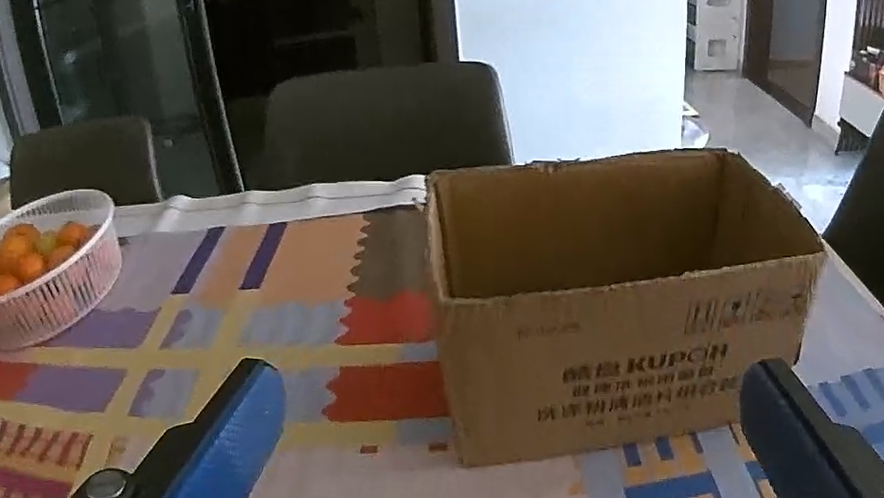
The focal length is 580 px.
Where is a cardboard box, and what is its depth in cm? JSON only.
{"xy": [619, 311], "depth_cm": 29.8}
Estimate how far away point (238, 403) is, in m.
0.093
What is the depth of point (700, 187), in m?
0.434
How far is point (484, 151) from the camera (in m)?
0.849
